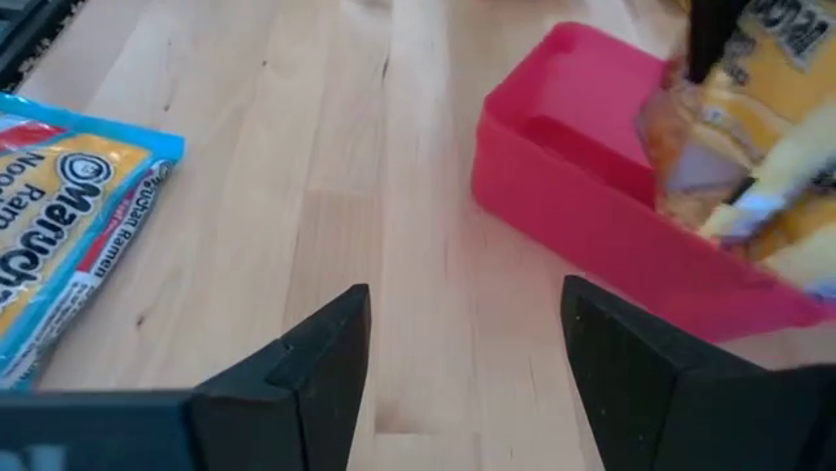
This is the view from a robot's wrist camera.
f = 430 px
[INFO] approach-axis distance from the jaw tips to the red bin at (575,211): 10.7 cm
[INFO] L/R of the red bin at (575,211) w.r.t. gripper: Right
